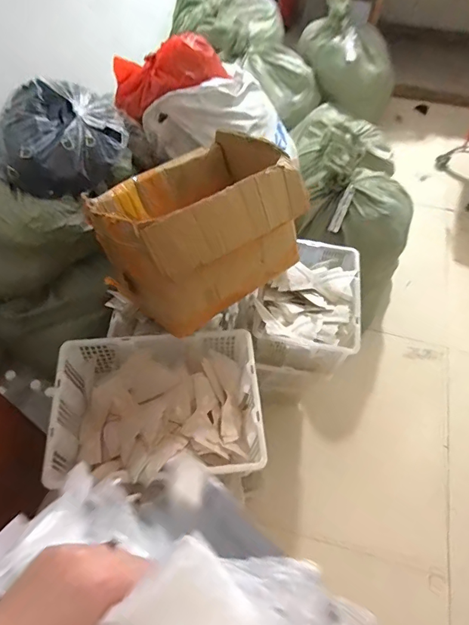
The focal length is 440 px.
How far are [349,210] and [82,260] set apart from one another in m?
0.89

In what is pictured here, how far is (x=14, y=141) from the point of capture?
1.06m

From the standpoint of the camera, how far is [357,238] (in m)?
1.48

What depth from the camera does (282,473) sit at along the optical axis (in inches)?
52.96

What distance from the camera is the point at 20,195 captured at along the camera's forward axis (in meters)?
1.11

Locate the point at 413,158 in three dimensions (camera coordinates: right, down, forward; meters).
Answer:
(0.930, -0.803, 2.275)

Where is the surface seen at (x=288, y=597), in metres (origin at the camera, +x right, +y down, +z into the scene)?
(0.035, 0.185, 0.284)

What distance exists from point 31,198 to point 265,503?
42.37 inches

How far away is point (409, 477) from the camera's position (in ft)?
4.60

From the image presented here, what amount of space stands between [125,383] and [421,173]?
6.222 feet

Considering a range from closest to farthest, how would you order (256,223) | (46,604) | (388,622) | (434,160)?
(46,604), (256,223), (388,622), (434,160)

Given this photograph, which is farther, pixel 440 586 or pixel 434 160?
pixel 434 160

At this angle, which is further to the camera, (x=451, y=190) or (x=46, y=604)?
(x=451, y=190)

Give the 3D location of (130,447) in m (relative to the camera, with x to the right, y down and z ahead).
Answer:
(-0.230, 0.301, 0.973)

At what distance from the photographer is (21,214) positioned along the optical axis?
1.14 meters

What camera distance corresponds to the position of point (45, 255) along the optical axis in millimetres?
1222

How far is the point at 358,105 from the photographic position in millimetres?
2265

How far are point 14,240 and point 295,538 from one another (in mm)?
1152

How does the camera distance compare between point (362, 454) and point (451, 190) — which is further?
point (451, 190)

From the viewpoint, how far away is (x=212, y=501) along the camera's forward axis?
491 millimetres

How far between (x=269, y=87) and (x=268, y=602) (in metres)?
2.08

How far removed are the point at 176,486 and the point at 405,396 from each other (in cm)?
127.7

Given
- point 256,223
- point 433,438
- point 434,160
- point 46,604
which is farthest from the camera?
point 434,160
